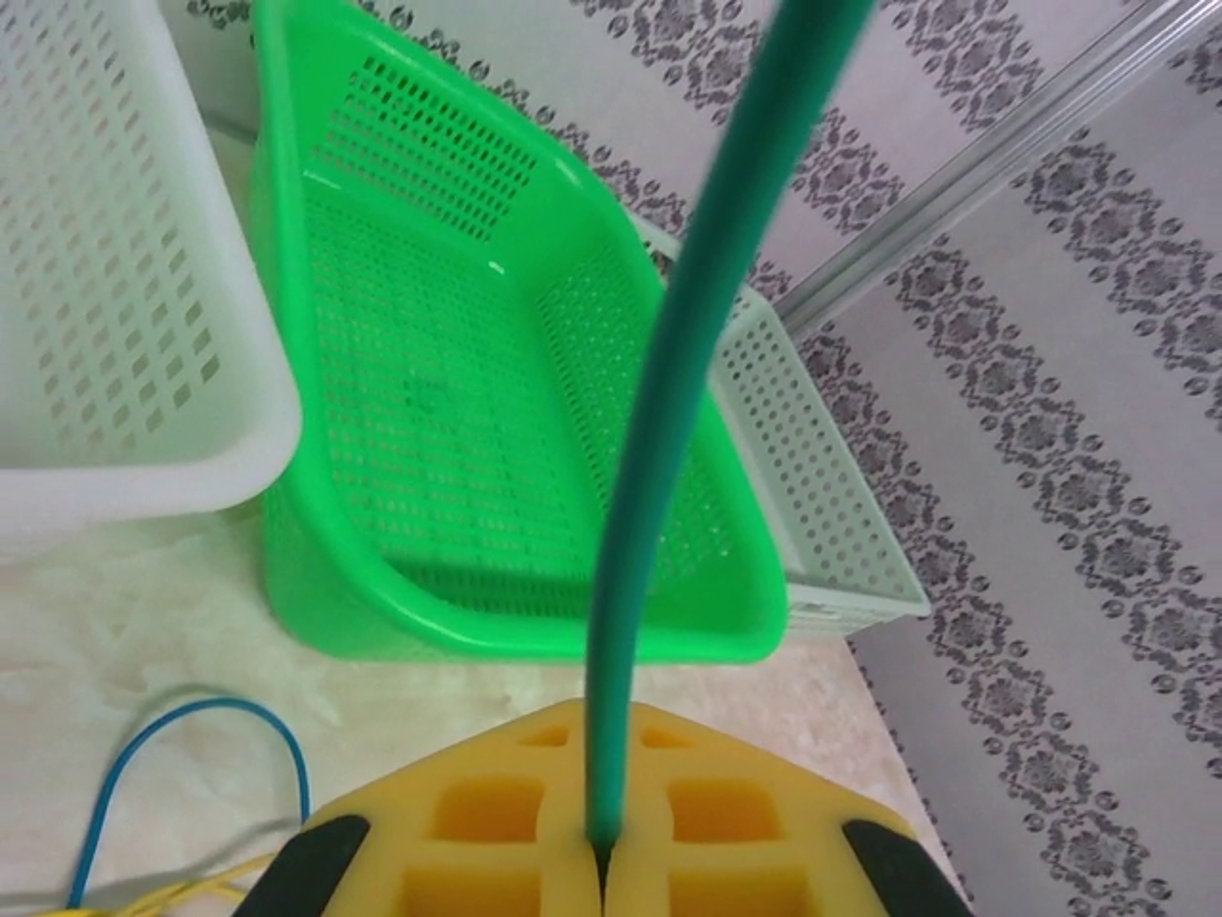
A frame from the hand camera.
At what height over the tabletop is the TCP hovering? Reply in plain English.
The drop is 20.0 cm.
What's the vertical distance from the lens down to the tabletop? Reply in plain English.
The camera is at 26.6 cm.
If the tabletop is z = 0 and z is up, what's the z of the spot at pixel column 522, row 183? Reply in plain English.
Its height is 6.8 cm.
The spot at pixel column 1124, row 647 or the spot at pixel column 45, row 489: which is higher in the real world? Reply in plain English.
It's the spot at pixel column 1124, row 647.
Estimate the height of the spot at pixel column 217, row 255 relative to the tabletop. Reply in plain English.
It's 10.5 cm up.
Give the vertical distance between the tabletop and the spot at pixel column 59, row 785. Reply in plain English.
It's 0.0 cm up.
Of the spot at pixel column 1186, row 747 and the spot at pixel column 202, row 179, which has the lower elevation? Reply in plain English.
It's the spot at pixel column 202, row 179.
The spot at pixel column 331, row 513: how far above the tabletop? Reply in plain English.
It's 9.7 cm up.
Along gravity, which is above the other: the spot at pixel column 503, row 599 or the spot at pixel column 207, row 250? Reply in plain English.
The spot at pixel column 207, row 250 is higher.
